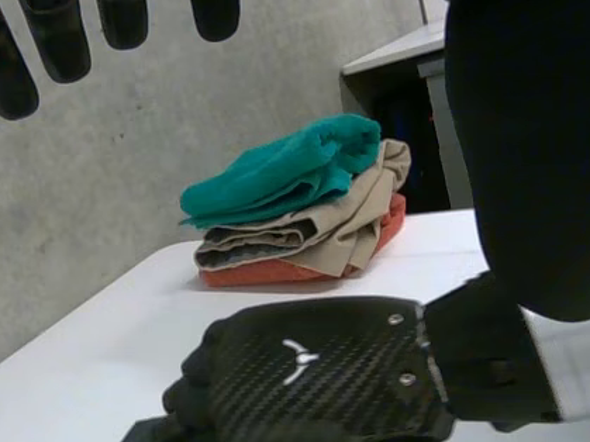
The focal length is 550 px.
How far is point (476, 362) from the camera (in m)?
0.212
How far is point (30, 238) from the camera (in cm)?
78.9
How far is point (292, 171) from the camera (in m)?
0.573
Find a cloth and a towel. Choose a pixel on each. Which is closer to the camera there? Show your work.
Cloth: at (302, 169), depth ≈ 56.9 cm
Towel: at (268, 270), depth ≈ 64.5 cm
Comparison: 56.9 < 64.5
Closer to the camera: cloth
